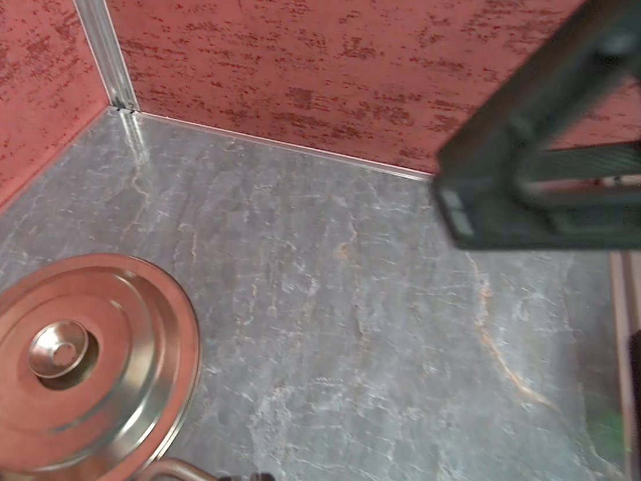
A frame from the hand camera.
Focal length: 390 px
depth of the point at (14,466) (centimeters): 27.5
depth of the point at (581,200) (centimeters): 7.4
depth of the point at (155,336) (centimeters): 36.6
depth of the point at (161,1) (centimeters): 55.8
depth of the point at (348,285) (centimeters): 43.7
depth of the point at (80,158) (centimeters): 54.2
